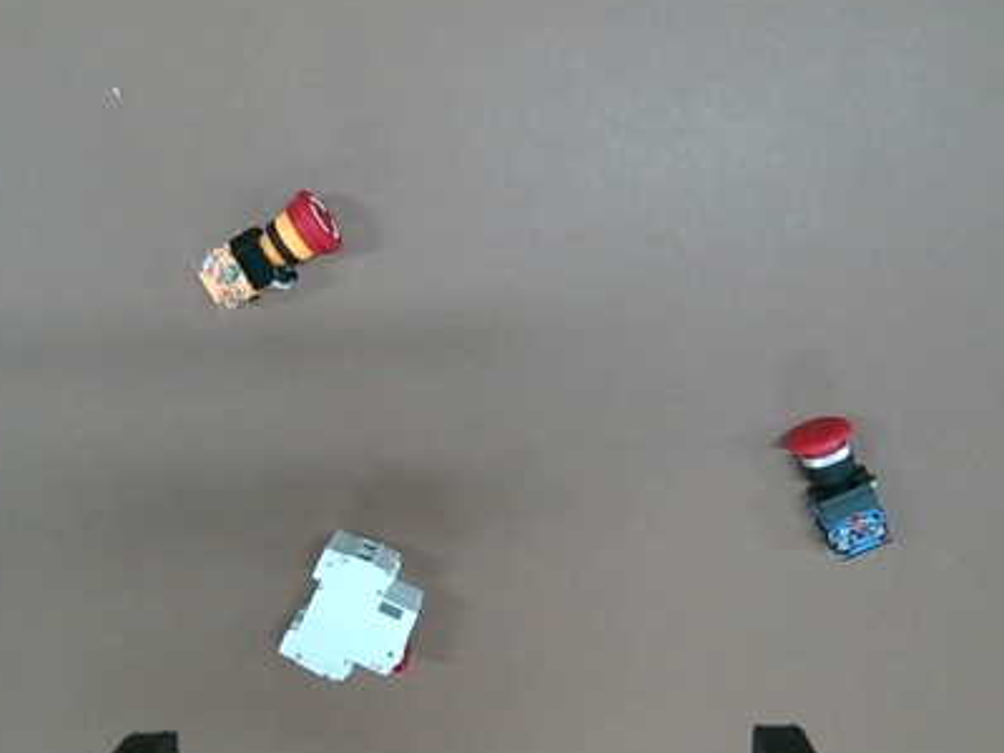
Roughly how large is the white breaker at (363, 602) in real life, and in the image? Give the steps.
Actual span ≈ 8.4 cm
Edge pixels: (329, 679), (388, 548)
Span in the image = √((388 − 329)² + (679 − 548)²) = 144 px
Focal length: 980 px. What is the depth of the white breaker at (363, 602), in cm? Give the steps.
Depth = focal length × actual span / span in the image = 980 × 8.4 / 144 = 57.2 cm
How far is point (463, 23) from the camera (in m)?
0.540
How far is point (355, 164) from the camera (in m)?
0.555
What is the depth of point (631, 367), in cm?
57.3
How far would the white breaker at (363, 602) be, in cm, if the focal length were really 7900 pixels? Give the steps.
Depth = focal length × actual span / span in the image = 7900 × 8.4 / 144 = 460.8 cm
